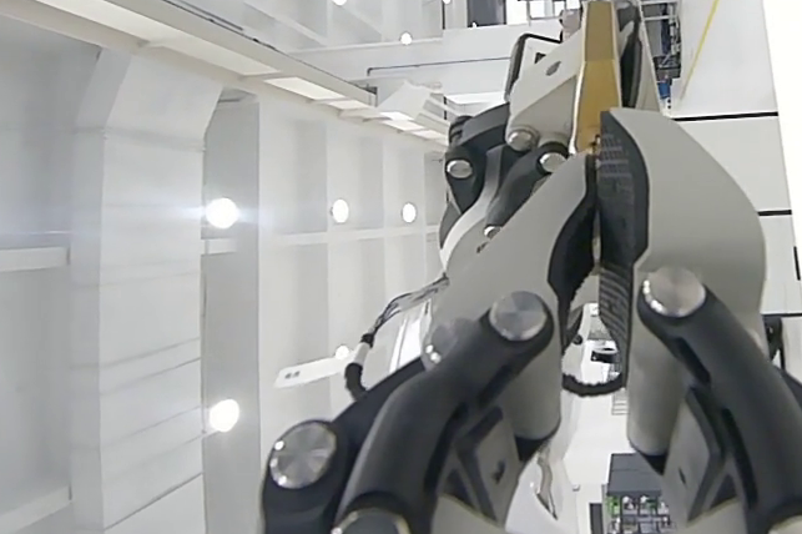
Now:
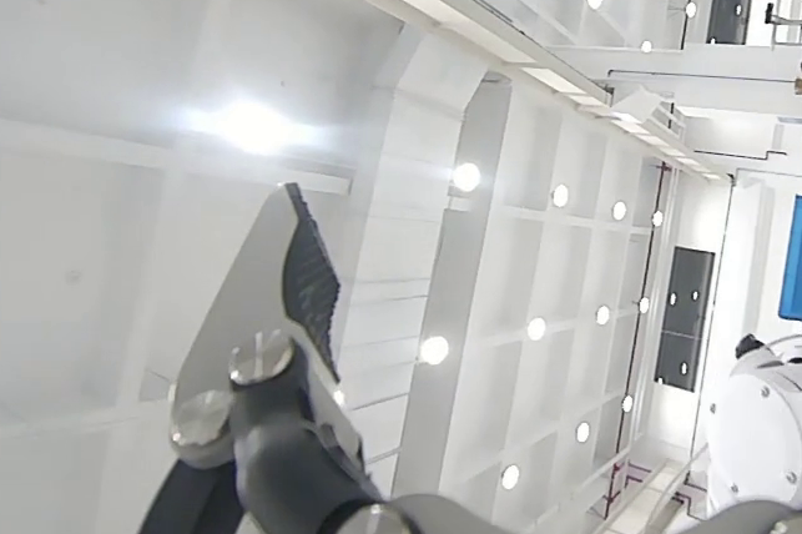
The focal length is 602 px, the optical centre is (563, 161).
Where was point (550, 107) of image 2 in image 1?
[309, 118]
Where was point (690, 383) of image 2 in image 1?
hidden
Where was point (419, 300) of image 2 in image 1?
[191, 364]
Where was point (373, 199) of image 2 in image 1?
[103, 263]
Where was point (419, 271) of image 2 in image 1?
[185, 332]
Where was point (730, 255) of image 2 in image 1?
hidden
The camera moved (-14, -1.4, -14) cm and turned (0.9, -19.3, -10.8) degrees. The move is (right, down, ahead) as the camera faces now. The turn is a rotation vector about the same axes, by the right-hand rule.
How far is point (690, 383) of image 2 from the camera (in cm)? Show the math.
Match in image 1: hidden, so can't triangulate
Depth ≈ 633.8 cm
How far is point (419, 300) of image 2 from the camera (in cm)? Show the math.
Match in image 1: (191, 364)
Lens distortion: too large to triangulate
Depth ≈ 428.0 cm
